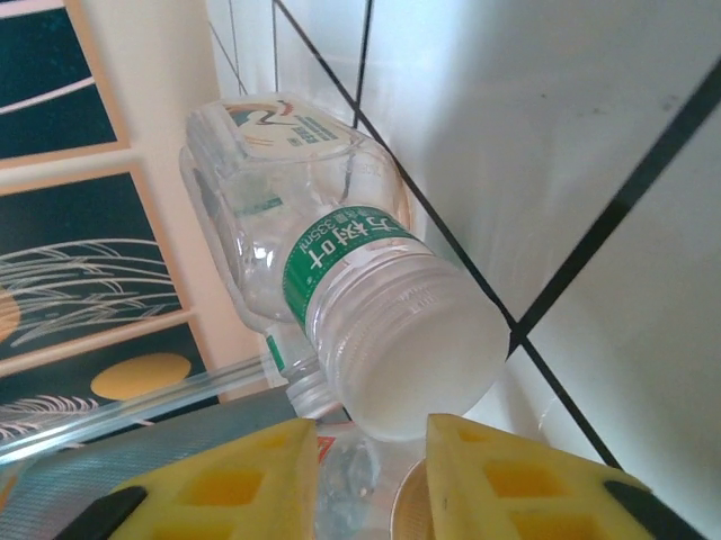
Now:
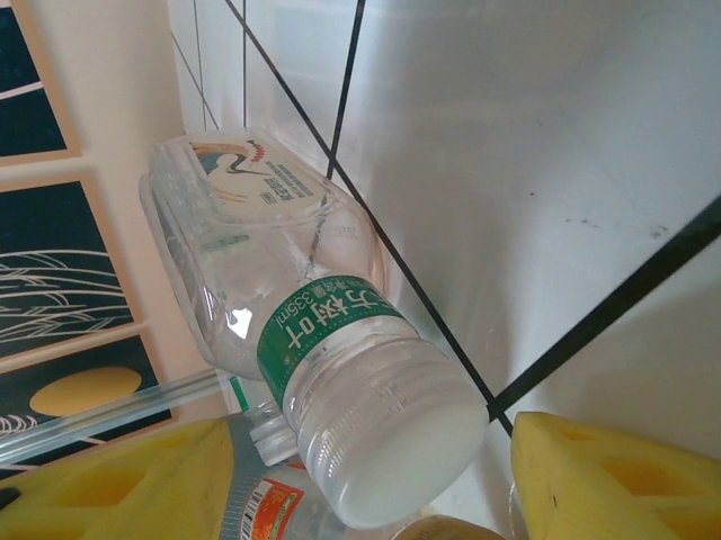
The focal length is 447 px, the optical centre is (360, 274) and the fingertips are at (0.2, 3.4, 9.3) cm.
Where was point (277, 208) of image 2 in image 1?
[302, 149]
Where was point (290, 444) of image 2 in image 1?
[324, 400]
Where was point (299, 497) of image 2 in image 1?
[333, 442]
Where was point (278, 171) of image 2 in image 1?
[305, 122]
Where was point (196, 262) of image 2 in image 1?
[227, 203]
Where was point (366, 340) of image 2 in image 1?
[383, 256]
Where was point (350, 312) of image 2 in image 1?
[370, 233]
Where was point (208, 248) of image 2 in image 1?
[241, 192]
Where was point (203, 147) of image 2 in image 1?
[235, 107]
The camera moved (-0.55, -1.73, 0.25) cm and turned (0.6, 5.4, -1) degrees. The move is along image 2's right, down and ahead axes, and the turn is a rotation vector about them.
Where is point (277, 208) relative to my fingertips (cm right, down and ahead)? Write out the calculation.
Match in image 1: (302, 149)
Lens distortion: small
With the camera's turn undone = (302, 149) rotated by (-0.6, -5.4, 1) degrees = (261, 151)
Shift in y = 151 − 208 = -57 px
Pixels from centre = 151 − 274 = -123 px
Depth = (focal length × move down − pixels from centre × move ahead) ÷ shift = (447 × (-1.73) − (-123) × 0.25) ÷ (-57) = (-773.31 − (-30.75)) ÷ (-57) = -742.56 ÷ (-57) = 13.0 cm
Right of the camera = (x − centre x) × depth ÷ focal length = (277 − 360) × 13.0 ÷ 447 = -2.4 cm
Down from the camera = (y − centre y) × depth ÷ focal length = (208 − 274) × 13.0 ÷ 447 = -1.9 cm
From the fingertips = (right, down, depth) − fingertips = (-2.4, -1.9, 13.0) − (0.2, 3.4, 9.3) = (-2.6, -5.3, 3.7) cm
Is that point where the fingertips would close? no
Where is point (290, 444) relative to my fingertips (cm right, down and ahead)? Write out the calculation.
Match in image 1: (324, 400)
Lens distortion: small
With the camera's turn undone = (324, 400) rotated by (-0.6, -5.4, 1) degrees = (279, 406)
Shift in y = 406 − 444 = -38 px
Pixels from centre = 406 − 274 = 132 px
Depth = (focal length × move down − pixels from centre × move ahead) ÷ shift = (447 × (-1.73) − 132 × 0.25) ÷ (-38) = (-773.31 − 33) ÷ (-38) = -806.31 ÷ (-38) = 21.2 cm
Right of the camera = (x − centre x) × depth ÷ focal length = (290 − 360) × 21.2 ÷ 447 = -3.3 cm
Down from the camera = (y − centre y) × depth ÷ focal length = (444 − 274) × 21.2 ÷ 447 = 8.1 cm
From the fingertips = (right, down, depth) − fingertips = (-3.3, 8.1, 21.2) − (0.2, 3.4, 9.3) = (-3.5, 4.7, 11.9) cm
Is that point where the fingertips would close? no
